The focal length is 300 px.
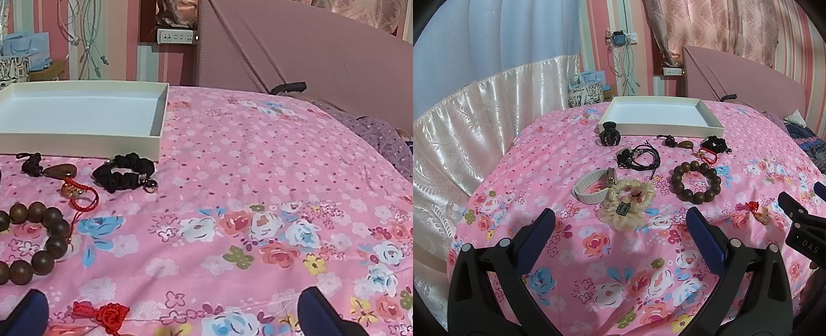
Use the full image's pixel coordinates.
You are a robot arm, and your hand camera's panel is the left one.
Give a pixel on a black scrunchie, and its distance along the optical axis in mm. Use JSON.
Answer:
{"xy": [123, 172], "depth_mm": 337}

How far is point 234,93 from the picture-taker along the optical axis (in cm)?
65.2

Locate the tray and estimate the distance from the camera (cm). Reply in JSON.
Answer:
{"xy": [73, 124], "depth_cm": 43.7}

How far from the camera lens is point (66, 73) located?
1.14m

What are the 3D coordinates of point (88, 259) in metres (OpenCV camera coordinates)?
(-0.094, 0.073, 0.222)

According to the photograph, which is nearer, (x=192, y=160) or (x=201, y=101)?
(x=192, y=160)

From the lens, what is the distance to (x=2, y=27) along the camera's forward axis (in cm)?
95.3

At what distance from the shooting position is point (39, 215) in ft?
0.81

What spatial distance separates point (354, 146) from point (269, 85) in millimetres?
783

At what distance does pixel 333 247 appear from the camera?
271 millimetres

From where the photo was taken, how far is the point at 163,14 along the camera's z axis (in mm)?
1124

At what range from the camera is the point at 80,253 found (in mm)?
226

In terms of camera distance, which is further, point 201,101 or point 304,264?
point 201,101

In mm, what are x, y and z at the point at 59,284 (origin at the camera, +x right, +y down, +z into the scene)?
(-108, 85, 194)

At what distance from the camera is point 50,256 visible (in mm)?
205

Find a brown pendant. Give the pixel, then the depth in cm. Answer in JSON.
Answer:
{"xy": [63, 172], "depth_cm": 31.4}

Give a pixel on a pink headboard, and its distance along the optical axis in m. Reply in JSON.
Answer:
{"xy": [342, 59], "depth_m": 1.268}

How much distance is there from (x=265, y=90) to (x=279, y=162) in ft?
2.95

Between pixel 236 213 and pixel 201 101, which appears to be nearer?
pixel 236 213

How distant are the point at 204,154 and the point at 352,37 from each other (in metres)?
1.28

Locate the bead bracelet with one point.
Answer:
[19, 241]

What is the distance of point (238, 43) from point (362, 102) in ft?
2.36
